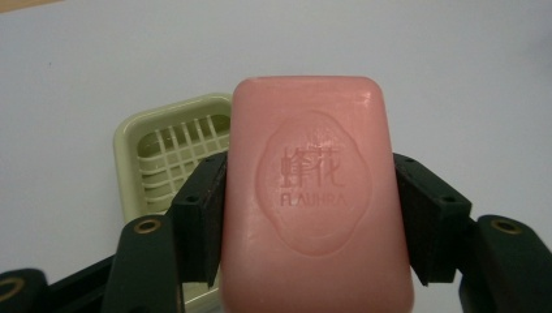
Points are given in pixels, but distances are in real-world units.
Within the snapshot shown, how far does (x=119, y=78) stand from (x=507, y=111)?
0.335m

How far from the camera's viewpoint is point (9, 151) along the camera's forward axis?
7.74 inches

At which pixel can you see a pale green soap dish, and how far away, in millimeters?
(169, 153), 185 millimeters

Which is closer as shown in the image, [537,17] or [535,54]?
[535,54]

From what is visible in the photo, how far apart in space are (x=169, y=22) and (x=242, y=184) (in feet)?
0.866

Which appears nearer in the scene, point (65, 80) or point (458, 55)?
point (65, 80)

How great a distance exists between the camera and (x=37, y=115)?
21.4 cm

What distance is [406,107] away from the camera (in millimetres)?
239

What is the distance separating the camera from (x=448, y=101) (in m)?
0.246

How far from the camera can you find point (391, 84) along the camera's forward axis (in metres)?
0.252

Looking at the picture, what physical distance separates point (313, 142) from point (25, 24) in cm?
33.2

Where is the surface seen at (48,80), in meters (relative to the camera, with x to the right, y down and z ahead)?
(-0.188, -0.063, 0.231)

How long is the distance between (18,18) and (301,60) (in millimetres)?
270

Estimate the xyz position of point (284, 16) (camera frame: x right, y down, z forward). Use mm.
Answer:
(9, -145, 292)

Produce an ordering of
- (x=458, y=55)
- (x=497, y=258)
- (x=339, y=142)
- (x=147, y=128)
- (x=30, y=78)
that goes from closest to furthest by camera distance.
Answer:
(x=497, y=258), (x=339, y=142), (x=147, y=128), (x=30, y=78), (x=458, y=55)

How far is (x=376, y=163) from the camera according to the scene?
7.5cm

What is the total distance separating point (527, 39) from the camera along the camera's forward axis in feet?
0.972

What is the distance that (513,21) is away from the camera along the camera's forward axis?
1.024ft
